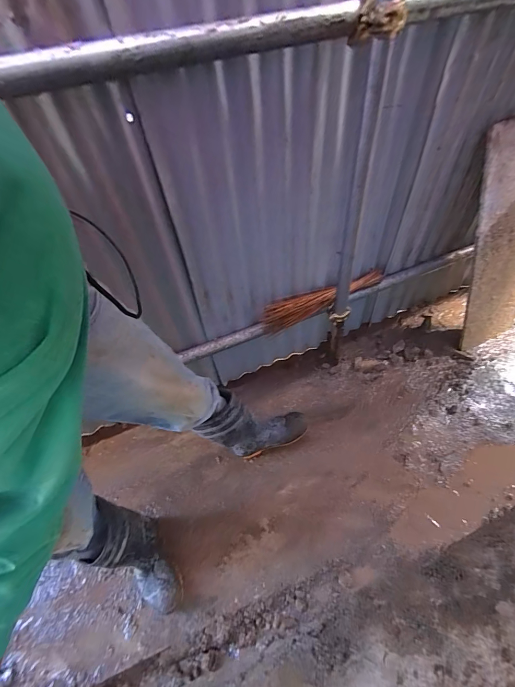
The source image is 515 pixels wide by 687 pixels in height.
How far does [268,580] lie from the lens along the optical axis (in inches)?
34.51

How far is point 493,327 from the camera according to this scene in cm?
137.3

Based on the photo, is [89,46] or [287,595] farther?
[287,595]

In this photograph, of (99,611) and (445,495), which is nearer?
(99,611)

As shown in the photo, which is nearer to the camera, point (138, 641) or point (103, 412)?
point (103, 412)

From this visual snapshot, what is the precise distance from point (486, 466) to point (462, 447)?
0.300 feet

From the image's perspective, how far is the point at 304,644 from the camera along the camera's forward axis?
2.396 feet

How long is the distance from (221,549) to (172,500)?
23.7 centimetres

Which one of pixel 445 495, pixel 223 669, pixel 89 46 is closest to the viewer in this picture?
pixel 89 46

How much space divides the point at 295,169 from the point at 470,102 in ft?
1.81

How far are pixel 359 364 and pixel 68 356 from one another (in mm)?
1309

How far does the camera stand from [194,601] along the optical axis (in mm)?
858

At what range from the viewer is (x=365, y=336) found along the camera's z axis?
147.6 centimetres

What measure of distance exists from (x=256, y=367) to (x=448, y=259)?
3.086 ft

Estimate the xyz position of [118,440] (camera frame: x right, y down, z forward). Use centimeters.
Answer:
(-54.5, 39.8, 122.2)

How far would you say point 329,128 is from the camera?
86.0cm

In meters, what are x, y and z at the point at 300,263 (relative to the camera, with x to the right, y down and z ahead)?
(0.150, -0.256, 1.130)

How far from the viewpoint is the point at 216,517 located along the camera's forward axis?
1.00 meters

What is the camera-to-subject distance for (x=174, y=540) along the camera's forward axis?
963mm

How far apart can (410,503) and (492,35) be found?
1289mm

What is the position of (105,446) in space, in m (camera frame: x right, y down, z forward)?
(-0.591, 0.416, 1.209)

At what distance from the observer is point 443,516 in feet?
3.11

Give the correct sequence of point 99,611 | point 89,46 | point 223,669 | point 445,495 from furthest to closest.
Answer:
point 445,495, point 99,611, point 223,669, point 89,46
